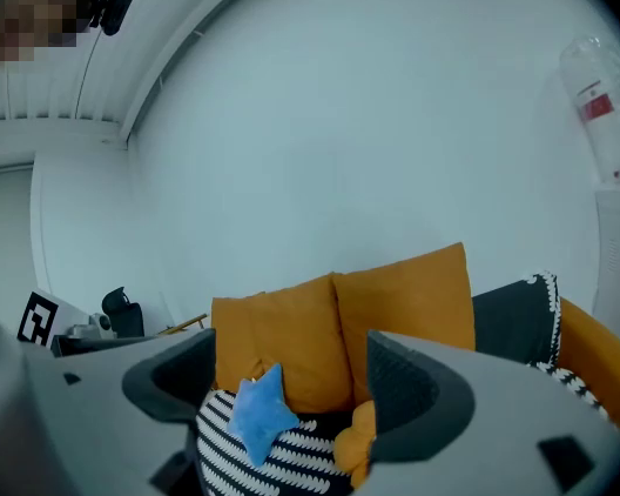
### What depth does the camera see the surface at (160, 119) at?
95.6 cm

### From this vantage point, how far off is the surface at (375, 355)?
7.4 cm

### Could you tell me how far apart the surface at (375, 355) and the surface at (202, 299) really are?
122.7 cm

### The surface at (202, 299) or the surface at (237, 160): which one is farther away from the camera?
The surface at (202, 299)

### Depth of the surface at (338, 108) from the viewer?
53.4 cm

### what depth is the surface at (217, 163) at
78.1 cm

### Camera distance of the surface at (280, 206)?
69.2 cm

